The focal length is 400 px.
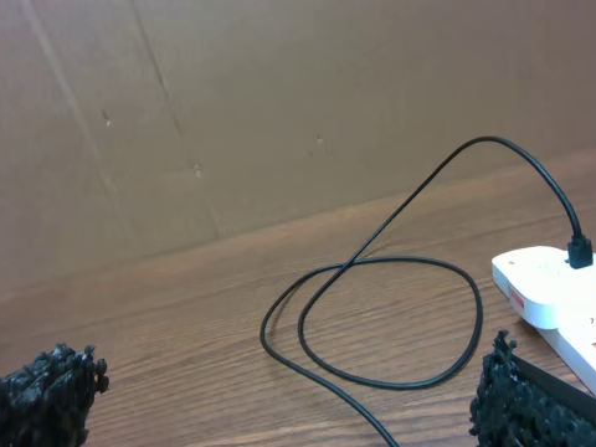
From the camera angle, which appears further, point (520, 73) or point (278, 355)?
point (520, 73)

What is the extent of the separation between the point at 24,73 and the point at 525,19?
0.69 m

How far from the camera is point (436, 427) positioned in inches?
10.69

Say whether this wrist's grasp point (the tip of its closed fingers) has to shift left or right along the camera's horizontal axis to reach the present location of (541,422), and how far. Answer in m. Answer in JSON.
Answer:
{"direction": "right", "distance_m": 0.047}

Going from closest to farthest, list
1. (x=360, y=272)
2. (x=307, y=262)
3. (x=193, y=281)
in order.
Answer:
1. (x=360, y=272)
2. (x=307, y=262)
3. (x=193, y=281)

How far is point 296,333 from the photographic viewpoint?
0.40m

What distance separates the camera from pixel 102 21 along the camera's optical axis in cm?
53.1

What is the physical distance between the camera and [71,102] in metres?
0.57

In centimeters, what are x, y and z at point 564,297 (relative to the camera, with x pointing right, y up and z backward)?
(18.4, -5.1, -28.0)

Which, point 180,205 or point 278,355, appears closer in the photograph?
point 278,355

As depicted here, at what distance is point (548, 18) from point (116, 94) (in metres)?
0.60

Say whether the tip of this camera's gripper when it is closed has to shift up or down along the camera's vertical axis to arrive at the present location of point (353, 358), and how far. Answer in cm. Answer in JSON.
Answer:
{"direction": "down", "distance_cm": 8.1}

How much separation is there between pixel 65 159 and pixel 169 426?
0.46 meters

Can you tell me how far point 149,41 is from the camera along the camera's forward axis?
54.1 cm

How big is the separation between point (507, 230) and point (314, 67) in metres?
0.32

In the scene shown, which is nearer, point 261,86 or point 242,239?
point 261,86

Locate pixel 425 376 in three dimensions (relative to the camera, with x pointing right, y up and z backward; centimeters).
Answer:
(9.7, -11.7, -31.0)

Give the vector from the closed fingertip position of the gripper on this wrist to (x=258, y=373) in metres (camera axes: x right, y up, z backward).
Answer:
(-0.033, -0.100, -0.267)

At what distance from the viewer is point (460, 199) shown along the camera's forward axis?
0.55 meters

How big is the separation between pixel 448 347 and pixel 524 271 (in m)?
0.09

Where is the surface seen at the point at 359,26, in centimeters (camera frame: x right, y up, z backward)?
(8.1, 26.1, -53.4)

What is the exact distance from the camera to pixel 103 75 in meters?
0.56

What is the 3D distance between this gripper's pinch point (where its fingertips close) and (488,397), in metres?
0.05

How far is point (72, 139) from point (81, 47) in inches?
5.22

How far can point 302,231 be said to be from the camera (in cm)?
59.5

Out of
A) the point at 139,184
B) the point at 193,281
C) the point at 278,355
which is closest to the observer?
the point at 278,355

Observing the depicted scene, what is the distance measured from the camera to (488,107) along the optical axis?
1.893 feet
